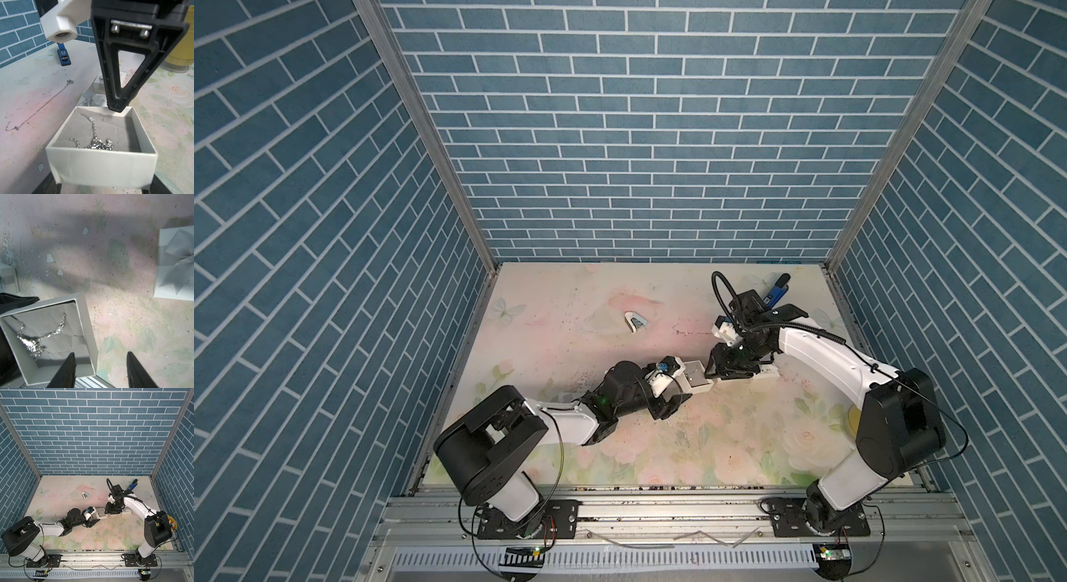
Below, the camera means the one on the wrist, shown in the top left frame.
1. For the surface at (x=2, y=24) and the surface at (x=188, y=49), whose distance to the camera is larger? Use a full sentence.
As for the surface at (x=2, y=24) and the surface at (x=188, y=49), the farther away is the surface at (x=2, y=24).
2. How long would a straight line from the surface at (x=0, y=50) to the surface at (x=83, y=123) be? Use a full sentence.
The Euclidean distance from the surface at (x=0, y=50) to the surface at (x=83, y=123) measures 52.5 cm.
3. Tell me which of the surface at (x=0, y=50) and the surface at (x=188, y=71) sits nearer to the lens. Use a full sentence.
Between the surface at (x=0, y=50) and the surface at (x=188, y=71), the one closer to the camera is the surface at (x=188, y=71).
